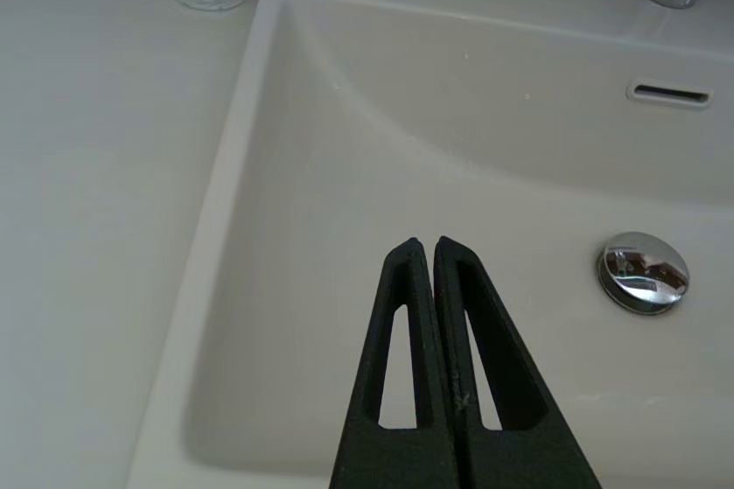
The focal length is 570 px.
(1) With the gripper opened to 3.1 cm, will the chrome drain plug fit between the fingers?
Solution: No
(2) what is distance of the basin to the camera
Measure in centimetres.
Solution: 44.8 cm
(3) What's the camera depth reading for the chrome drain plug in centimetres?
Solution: 44.0 cm
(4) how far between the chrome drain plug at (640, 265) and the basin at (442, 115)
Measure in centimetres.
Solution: 19.5 cm
